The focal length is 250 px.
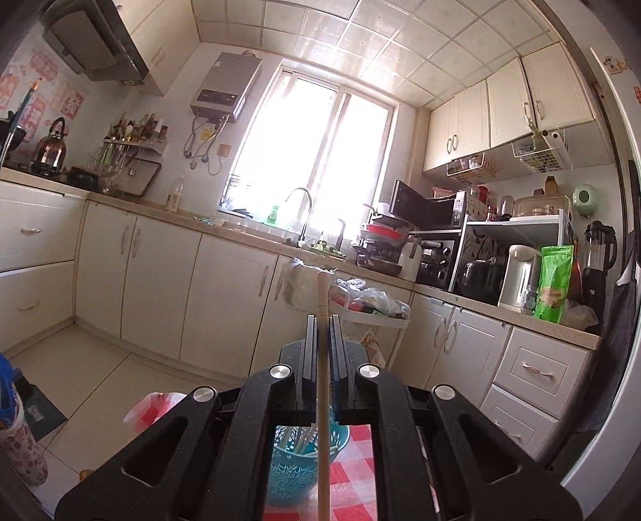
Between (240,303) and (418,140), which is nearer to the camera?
(240,303)

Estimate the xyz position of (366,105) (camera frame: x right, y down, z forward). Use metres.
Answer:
(0.427, -1.385, 1.858)

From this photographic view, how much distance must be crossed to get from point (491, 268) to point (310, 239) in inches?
45.31

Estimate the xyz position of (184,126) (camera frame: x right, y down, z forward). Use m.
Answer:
(-0.972, -0.967, 1.399)

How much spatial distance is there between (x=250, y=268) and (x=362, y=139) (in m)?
1.469

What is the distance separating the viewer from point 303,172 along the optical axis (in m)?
1.765

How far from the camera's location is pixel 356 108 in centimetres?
184.2

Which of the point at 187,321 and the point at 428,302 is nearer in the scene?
the point at 187,321

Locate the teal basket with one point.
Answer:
(296,476)

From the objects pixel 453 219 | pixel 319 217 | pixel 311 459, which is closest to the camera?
pixel 311 459

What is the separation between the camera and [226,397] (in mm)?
70

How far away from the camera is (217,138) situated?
4.889ft

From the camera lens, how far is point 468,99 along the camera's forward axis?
1.275 m

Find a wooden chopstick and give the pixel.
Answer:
(323, 401)

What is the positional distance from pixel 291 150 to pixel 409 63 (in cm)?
117.1

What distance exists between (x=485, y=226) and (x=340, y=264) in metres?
0.827

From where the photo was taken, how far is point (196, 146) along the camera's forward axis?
1.445 m

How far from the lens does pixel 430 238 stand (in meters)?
1.515

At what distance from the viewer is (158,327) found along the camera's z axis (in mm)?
1017
